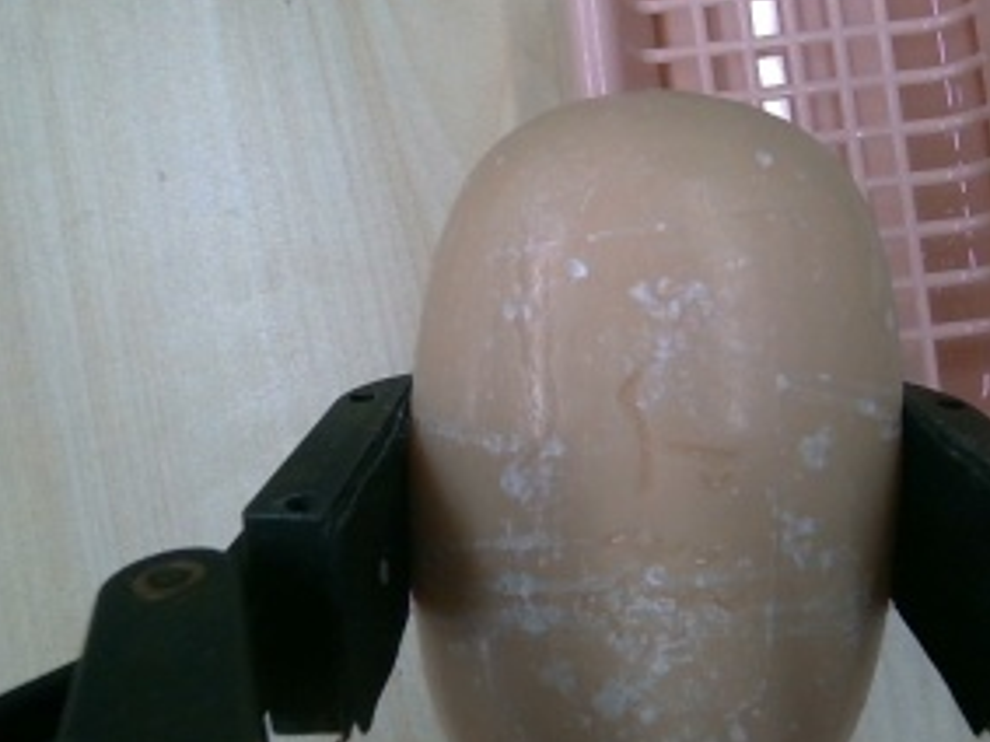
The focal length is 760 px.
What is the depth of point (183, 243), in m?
0.160
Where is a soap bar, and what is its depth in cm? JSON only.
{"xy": [655, 400], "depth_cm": 6.8}
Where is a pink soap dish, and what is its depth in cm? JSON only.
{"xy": [900, 47], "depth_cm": 14.6}
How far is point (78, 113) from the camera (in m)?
0.161
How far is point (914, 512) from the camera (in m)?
0.080
